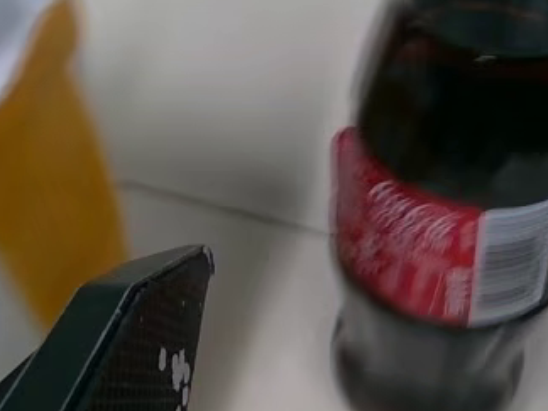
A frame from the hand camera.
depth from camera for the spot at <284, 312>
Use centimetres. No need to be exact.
Around 23 centimetres
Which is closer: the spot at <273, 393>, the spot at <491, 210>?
The spot at <491, 210>
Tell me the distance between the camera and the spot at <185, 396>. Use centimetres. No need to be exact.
Around 9 centimetres
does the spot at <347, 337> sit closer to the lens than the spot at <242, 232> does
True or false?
True
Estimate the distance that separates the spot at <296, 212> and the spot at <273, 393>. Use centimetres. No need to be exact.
Around 7 centimetres
